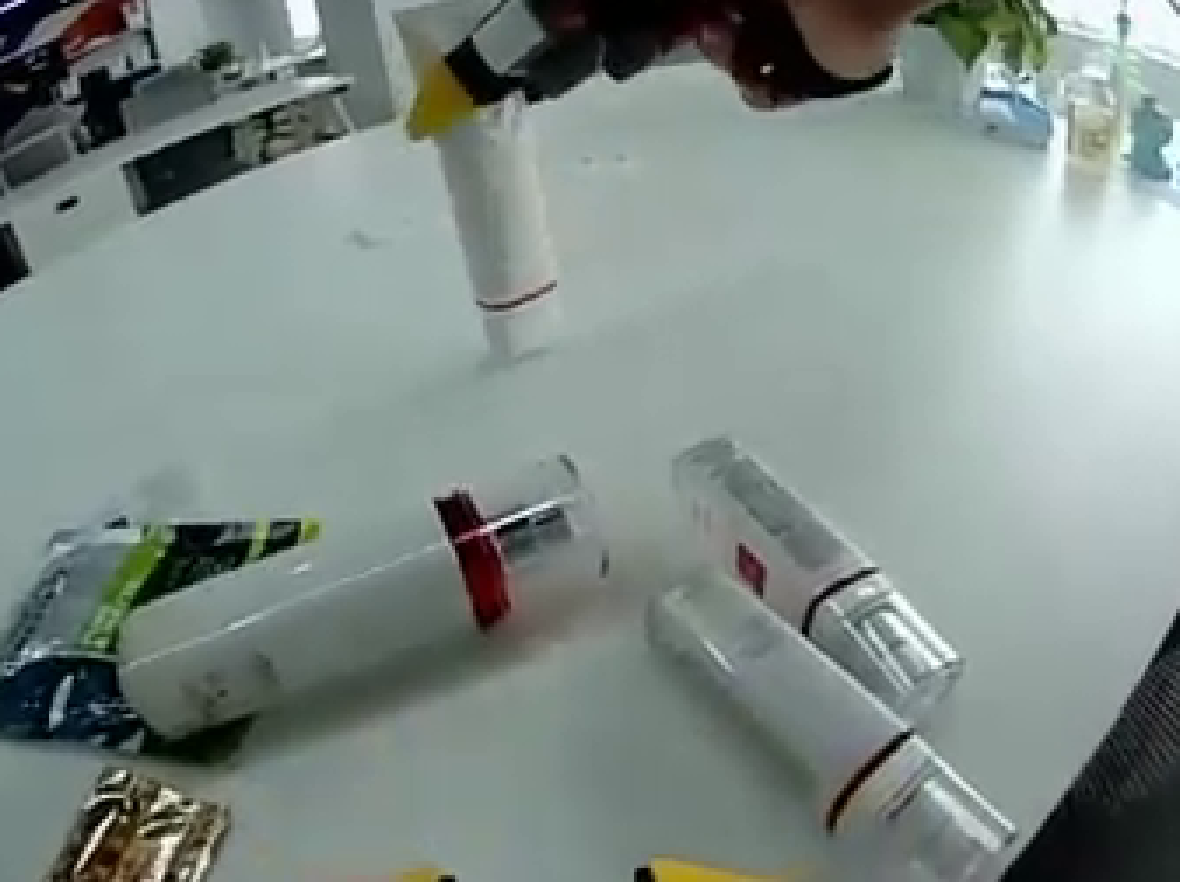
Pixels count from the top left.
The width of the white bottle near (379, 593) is 5.0 centimetres.
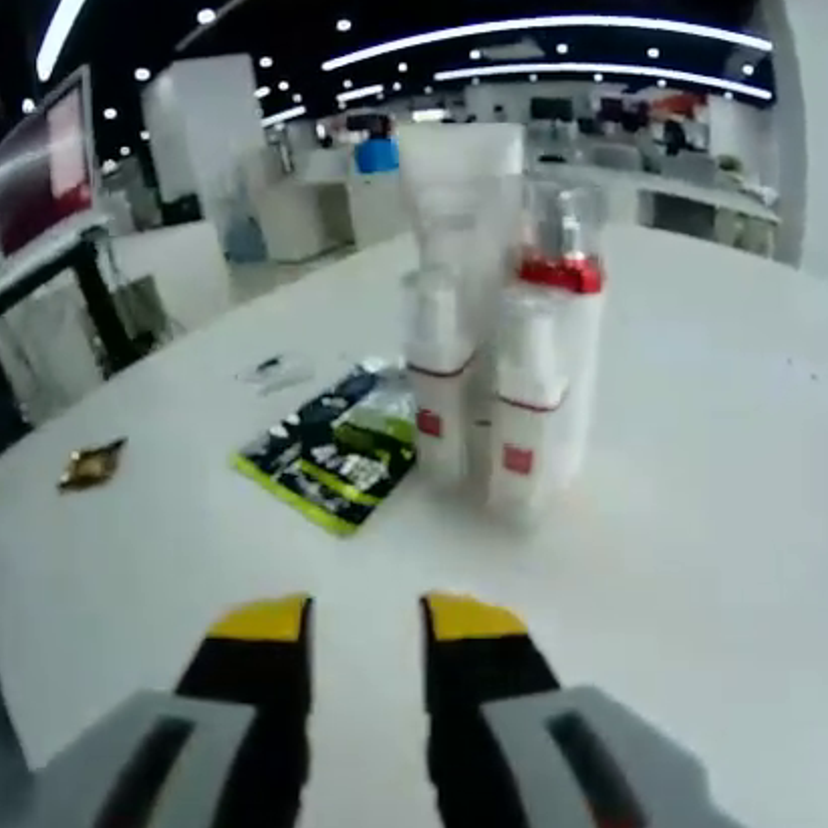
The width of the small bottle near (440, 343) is 2.7 centimetres.
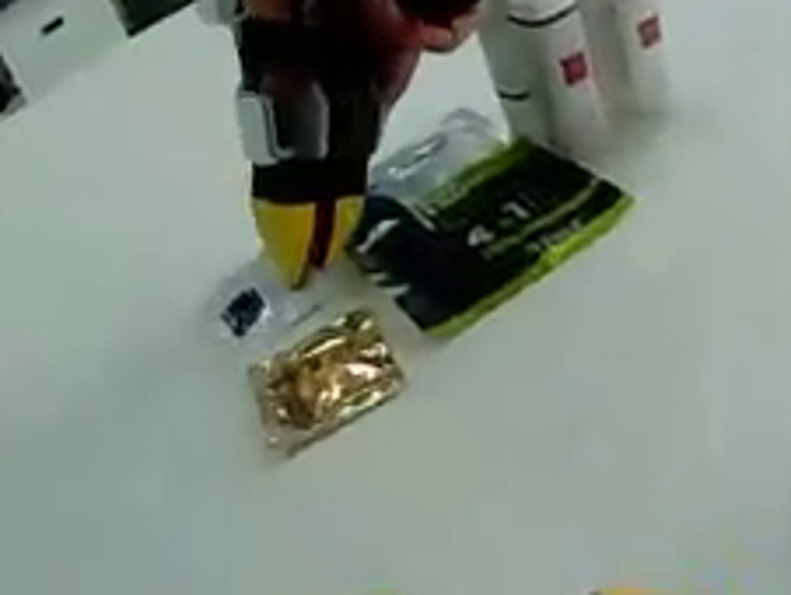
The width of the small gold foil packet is 6.2 centimetres.
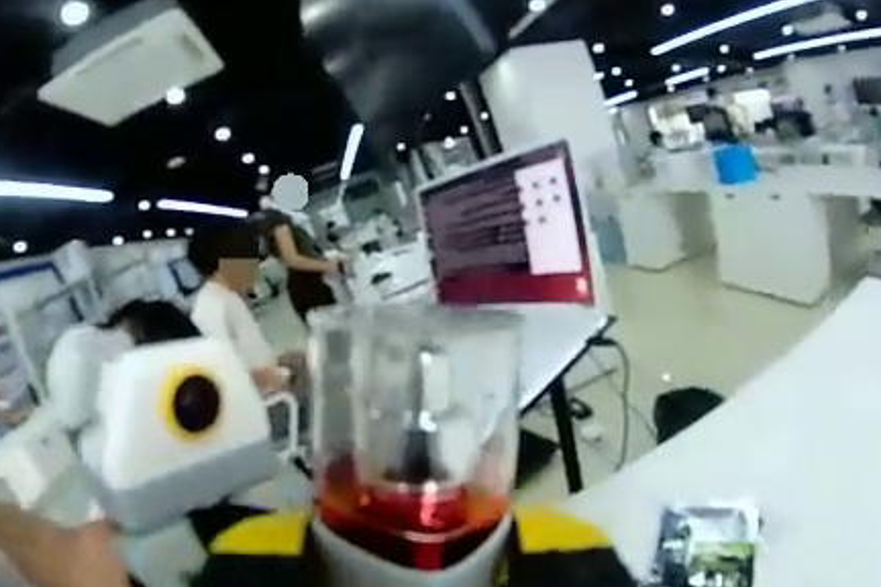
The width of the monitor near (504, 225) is 21.5 centimetres.
